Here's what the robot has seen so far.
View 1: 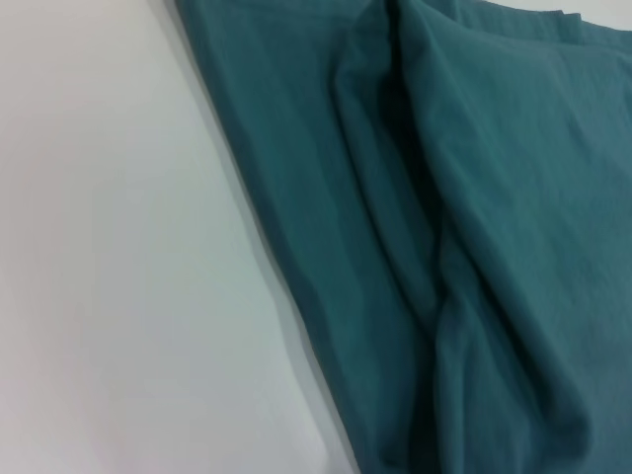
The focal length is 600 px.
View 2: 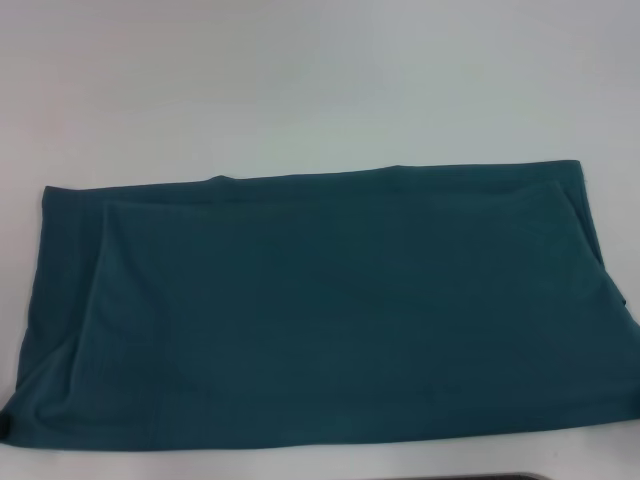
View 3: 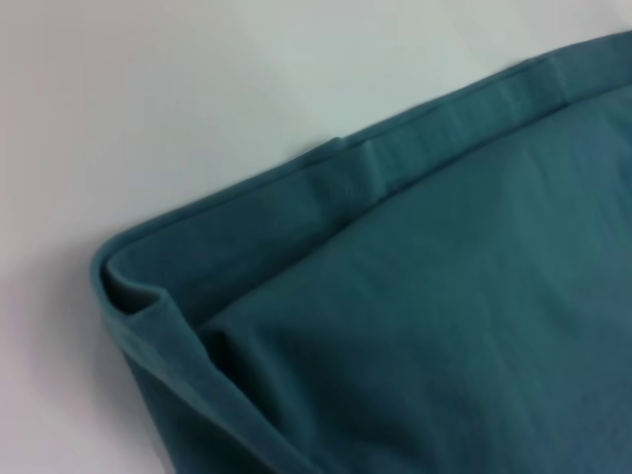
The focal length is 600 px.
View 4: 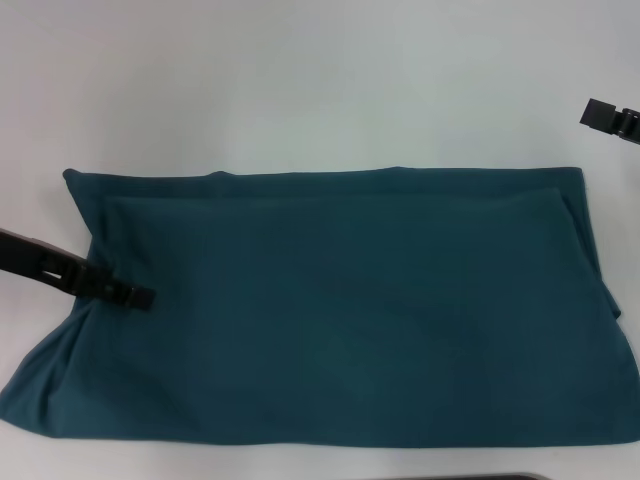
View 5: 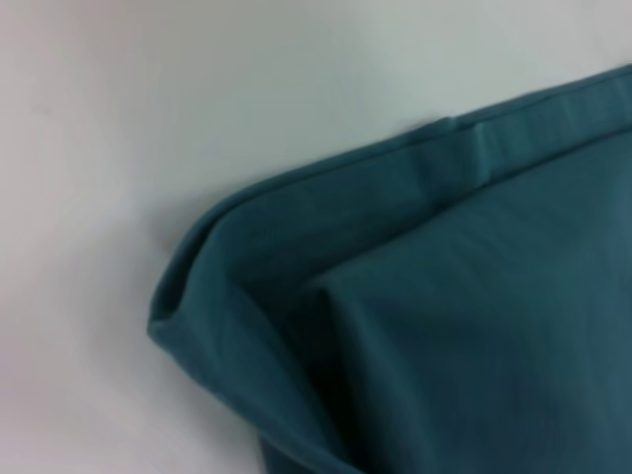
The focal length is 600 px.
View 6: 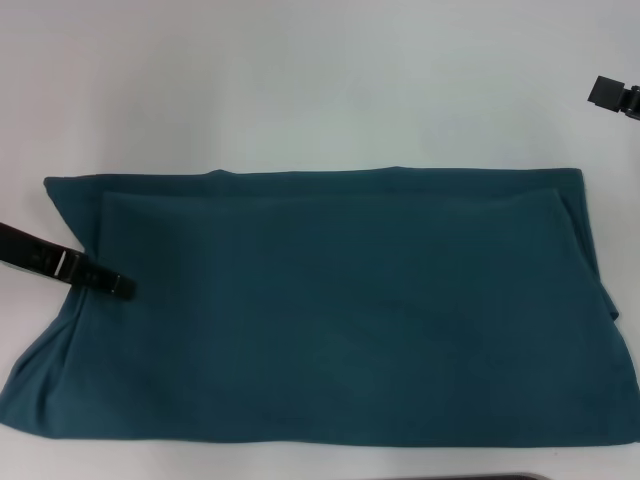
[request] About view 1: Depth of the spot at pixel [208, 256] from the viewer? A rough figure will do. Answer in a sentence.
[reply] It's about 8 inches away.
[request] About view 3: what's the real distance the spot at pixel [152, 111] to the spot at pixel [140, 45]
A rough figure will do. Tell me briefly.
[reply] Around 1 inch, point to point.
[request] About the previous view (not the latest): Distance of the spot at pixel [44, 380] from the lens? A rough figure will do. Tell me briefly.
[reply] Approximately 7 inches.
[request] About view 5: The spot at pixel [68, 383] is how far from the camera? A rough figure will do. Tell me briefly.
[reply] About 7 inches.
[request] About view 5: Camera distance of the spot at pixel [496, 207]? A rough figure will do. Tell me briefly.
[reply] Maybe 9 inches.
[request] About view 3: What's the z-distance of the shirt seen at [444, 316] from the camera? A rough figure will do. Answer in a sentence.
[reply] Its depth is about 9 inches.
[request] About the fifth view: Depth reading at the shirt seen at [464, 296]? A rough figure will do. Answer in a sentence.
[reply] Its depth is about 8 inches.
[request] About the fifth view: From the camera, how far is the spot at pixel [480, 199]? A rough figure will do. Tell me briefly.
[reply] 10 inches, roughly.
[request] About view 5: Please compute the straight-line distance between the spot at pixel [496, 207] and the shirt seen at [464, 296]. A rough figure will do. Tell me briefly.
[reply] Around 2 inches.
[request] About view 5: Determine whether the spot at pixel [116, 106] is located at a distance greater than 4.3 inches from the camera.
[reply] yes
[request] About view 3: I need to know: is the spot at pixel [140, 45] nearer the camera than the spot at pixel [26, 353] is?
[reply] no
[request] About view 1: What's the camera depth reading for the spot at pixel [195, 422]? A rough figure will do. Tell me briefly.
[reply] 7 inches, roughly.
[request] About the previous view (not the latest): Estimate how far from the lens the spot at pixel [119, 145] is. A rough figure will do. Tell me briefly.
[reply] 8 inches.
